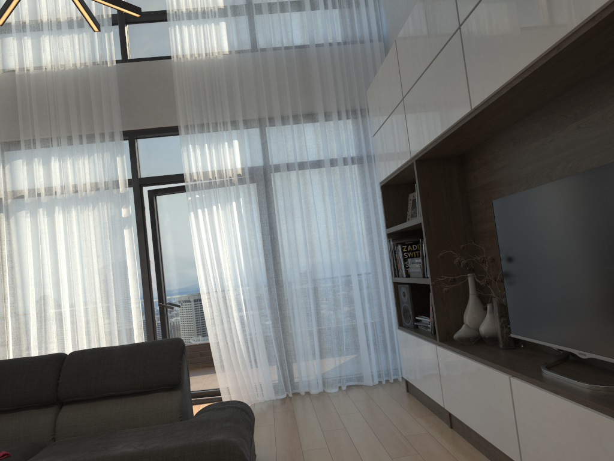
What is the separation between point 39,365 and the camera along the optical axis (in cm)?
289

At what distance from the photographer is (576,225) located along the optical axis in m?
2.03

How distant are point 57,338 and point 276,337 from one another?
70.9 inches

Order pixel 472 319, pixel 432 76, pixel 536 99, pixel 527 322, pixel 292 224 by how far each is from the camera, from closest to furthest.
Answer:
pixel 536 99 → pixel 527 322 → pixel 432 76 → pixel 472 319 → pixel 292 224

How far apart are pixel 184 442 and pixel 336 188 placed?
292cm

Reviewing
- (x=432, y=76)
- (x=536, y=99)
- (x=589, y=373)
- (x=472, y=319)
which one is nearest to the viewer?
(x=589, y=373)

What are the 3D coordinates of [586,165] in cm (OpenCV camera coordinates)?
(113, -26, 215)

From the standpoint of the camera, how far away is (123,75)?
478cm

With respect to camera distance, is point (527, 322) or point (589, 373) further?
point (527, 322)

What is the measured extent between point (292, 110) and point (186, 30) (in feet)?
3.76

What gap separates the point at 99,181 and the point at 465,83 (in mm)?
3264

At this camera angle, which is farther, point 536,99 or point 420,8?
point 420,8

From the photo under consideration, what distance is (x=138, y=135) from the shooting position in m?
4.81

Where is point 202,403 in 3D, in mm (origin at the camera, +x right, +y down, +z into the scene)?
(-923, 1527, 4692)

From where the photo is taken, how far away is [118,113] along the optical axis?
4.61 meters

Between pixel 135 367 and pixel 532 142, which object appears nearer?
pixel 532 142

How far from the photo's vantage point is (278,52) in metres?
4.75

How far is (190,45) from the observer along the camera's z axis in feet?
15.3

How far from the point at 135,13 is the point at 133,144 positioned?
10.4 ft

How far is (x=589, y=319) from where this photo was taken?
201cm

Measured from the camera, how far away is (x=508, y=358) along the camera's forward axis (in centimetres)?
259

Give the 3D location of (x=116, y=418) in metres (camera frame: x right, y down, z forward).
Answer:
(-0.98, 0.97, 2.74)

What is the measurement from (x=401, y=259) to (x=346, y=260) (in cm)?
76
